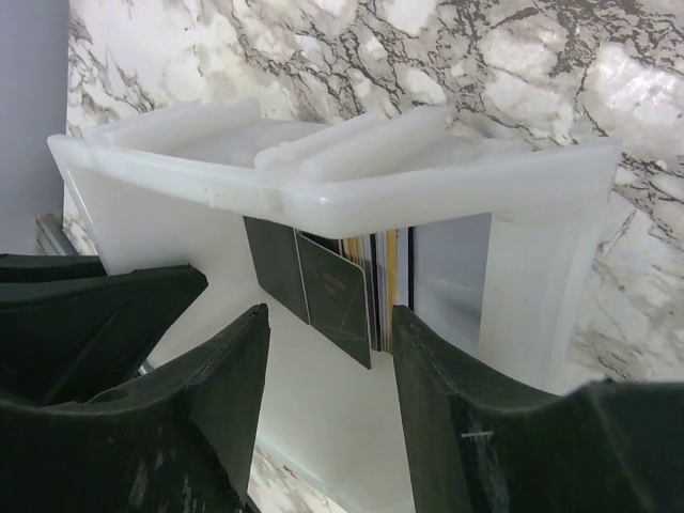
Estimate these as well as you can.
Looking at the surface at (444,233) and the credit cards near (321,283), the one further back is the credit cards near (321,283).
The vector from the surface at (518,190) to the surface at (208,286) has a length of 6.7 inches.
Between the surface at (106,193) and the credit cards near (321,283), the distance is 3.8 inches.
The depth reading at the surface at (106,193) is 6.7 inches.
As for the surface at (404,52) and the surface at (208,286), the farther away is the surface at (208,286).
